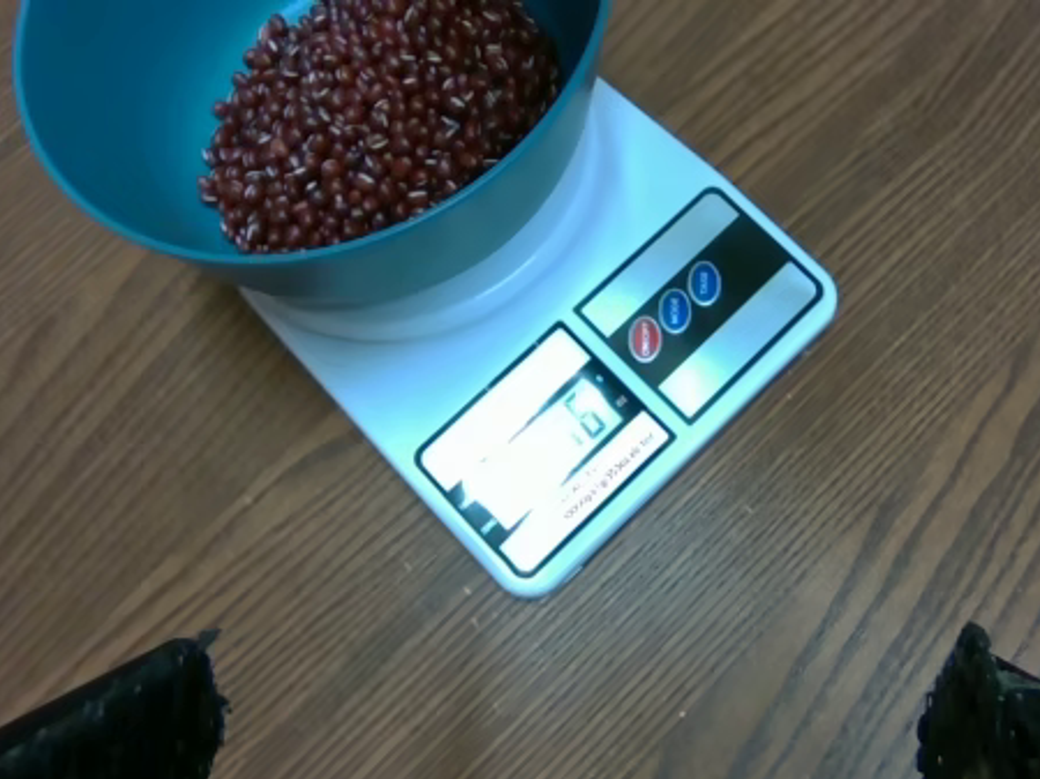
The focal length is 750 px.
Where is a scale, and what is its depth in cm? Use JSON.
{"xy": [541, 382], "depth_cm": 25.0}
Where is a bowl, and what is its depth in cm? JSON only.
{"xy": [125, 61], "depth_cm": 23.3}
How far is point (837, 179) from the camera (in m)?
0.284
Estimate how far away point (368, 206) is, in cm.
23.5
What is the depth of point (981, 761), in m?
0.087
